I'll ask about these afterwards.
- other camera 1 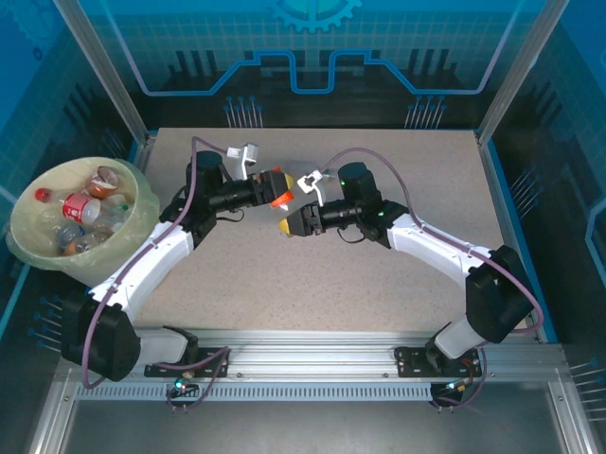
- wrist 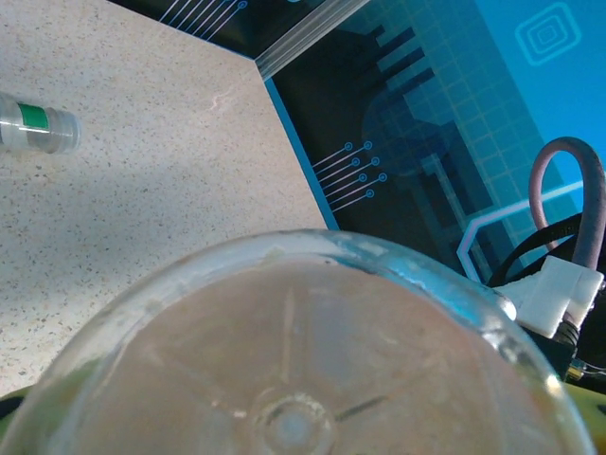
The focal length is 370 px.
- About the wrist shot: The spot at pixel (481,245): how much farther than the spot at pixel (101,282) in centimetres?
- Approximately 33.8 cm
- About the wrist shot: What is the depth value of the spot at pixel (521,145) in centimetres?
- Approximately 62.8 cm
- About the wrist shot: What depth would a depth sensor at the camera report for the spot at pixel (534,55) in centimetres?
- Approximately 60.1 cm
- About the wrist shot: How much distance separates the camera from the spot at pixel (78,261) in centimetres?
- Approximately 33.5 cm
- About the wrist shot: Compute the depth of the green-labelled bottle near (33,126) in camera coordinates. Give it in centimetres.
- Approximately 30.2 cm
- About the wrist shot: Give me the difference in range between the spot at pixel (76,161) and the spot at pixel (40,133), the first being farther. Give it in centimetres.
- Approximately 6.5 cm
